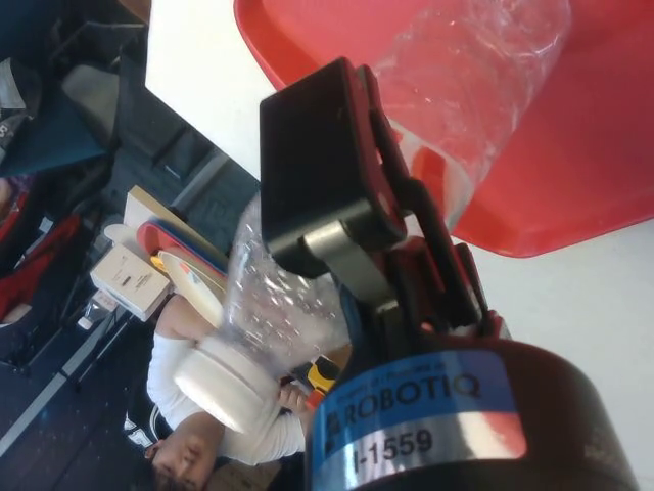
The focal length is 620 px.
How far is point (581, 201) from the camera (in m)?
0.372
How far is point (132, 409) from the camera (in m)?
2.039
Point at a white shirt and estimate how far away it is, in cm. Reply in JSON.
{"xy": [280, 439], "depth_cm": 189.3}
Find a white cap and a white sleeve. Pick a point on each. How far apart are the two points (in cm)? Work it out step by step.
White cap: at (217, 375), depth ≈ 20.7 cm
White sleeve: at (176, 406), depth ≈ 184.8 cm
Gap across the image ≈ 57.9 cm
Depth gap = 184.8 - 20.7 = 164.1 cm
Distance = sqrt(gap across the image^2 + depth gap^2) = sqrt(57.9^2 + 164.1^2) = 174.0 cm
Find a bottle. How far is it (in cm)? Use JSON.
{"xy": [460, 77], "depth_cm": 23.8}
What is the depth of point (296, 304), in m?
0.193
